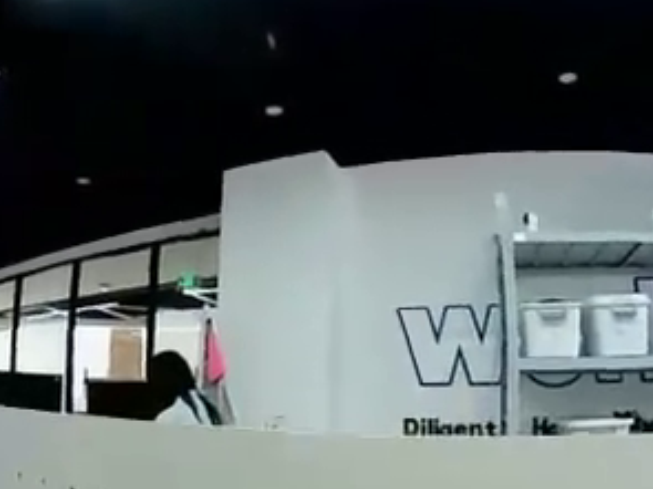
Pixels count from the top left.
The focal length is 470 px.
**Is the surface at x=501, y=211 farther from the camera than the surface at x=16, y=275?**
no

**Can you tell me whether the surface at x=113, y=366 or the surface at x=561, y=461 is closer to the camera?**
surface at x=561, y=461

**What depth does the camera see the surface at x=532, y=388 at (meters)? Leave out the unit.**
2.30

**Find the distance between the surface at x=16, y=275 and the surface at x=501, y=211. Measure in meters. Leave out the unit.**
4.81

